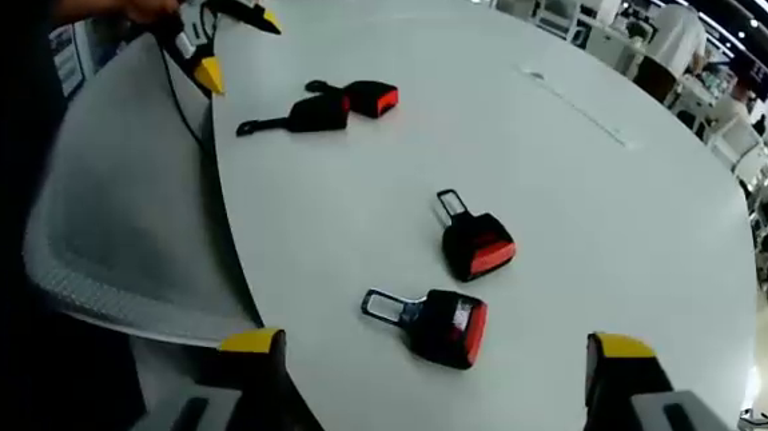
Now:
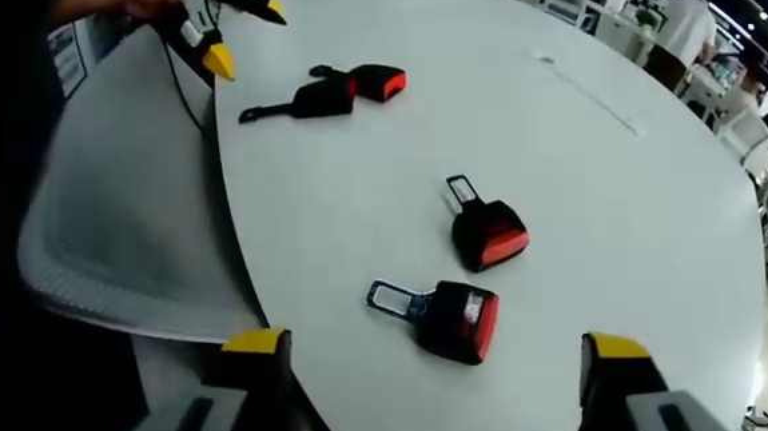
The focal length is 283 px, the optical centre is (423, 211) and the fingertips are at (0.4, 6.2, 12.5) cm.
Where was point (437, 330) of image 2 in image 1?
[428, 337]
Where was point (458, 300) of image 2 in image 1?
[448, 308]
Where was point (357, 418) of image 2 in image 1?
[352, 422]
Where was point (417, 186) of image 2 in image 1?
[408, 200]
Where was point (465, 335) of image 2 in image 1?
[455, 341]
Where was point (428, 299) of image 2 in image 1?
[419, 307]
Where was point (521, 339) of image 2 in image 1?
[511, 345]
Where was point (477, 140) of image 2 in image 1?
[466, 155]
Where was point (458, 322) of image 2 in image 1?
[448, 328]
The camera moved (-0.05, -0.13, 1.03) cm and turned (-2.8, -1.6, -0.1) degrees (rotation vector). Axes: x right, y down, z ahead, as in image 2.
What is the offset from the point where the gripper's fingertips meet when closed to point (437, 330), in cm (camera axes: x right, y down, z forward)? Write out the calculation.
In image 1: (428, 337)
Lens distortion: too large to triangulate
Estimated depth: about 16.8 cm
Right of the camera: about 0.9 cm
Down from the camera: about 7.6 cm
From the fingertips = (right, down, depth) - fingertips = (0.9, 7.6, 16.8) - (0.4, 6.2, 12.5) = (0.5, 1.4, 4.3) cm
If I closed now, would that point be between the fingertips? no
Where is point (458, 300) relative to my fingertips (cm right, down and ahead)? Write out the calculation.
In image 1: (448, 308)
Lens distortion: small
Corrected for the turn = (448, 308) rotated by (2.8, 1.6, 0.1) degrees = (455, 293)
Shift in y = 293 - 300 = -7 px, too small to triangulate
Estimated depth: about 17.4 cm
Right of the camera: about 2.3 cm
Down from the camera: about 5.7 cm
From the fingertips = (right, down, depth) - fingertips = (2.3, 5.7, 17.4) - (0.4, 6.2, 12.5) = (1.9, -0.5, 4.9) cm
If I closed now, would that point be between the fingertips? no
